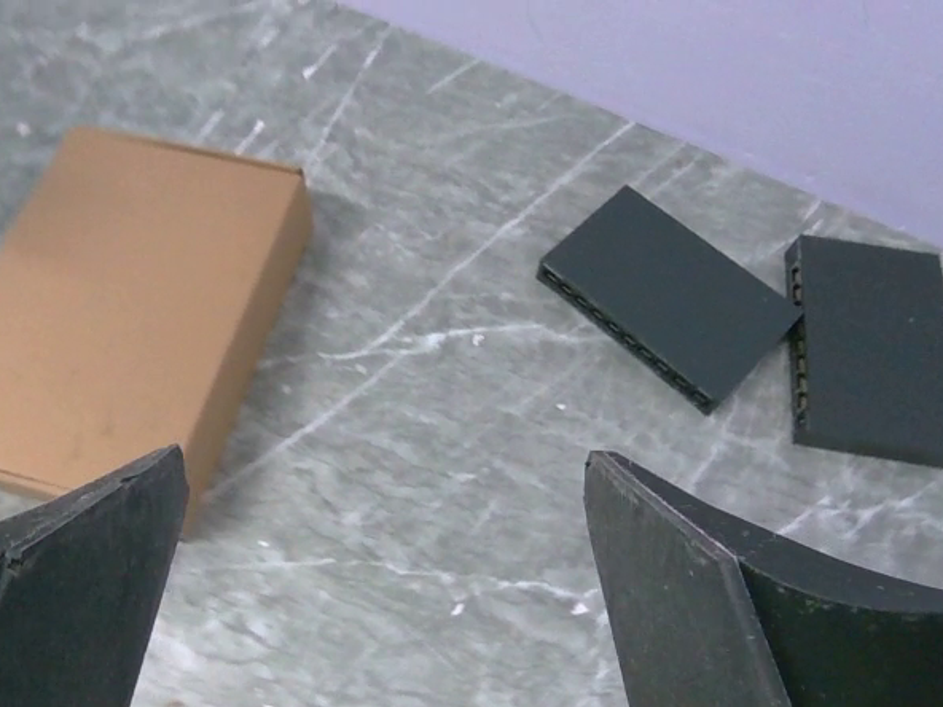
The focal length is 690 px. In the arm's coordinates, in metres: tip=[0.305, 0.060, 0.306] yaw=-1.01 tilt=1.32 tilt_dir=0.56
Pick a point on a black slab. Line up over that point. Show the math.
Black slab: pixel (693, 314)
Where the gripper would land: (411, 625)
Gap right in the picture: about 0.197 m
Gap up in the picture: about 0.202 m
Picture right, in the arm's axes = (cos(yaw), sin(yaw)) = (cos(-1.01), sin(-1.01)) = (0.532, -0.847)
Picture up, in the arm's axes = (-sin(yaw), cos(yaw)) = (0.847, 0.532)
Move = gap right * picture right + gap up * picture up = 0.197 * (0.532, -0.847) + 0.202 * (0.847, 0.532) = (0.276, -0.059) m
Goal = tip + move = (0.305, 0.060) + (0.276, -0.059) = (0.581, 0.001) m
Distance to move = sqrt(0.276^2 + (-0.059)^2) = 0.282 m
Already lined up (within 0.02 m)? 0.282 >= 0.02, so no
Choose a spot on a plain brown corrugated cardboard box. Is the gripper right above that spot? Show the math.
Plain brown corrugated cardboard box: pixel (88, 370)
Where the gripper would land: (411, 625)
Gap right in the picture: about -0.199 m
Gap up in the picture: about 0.142 m
Picture right, in the arm's axes = (cos(yaw), sin(yaw)) = (cos(-1.01), sin(-1.01)) = (0.532, -0.847)
Picture up, in the arm's axes = (-sin(yaw), cos(yaw)) = (0.847, 0.532)
Move = gap right * picture right + gap up * picture up = -0.199 * (0.532, -0.847) + 0.142 * (0.847, 0.532) = (0.014, 0.244) m
Goal = tip + move = (0.305, 0.060) + (0.014, 0.244) = (0.319, 0.304) m
Distance to move = sqrt(0.014^2 + 0.244^2) = 0.244 m
Lined up (within 0.02 m)? 0.244 >= 0.02, so no
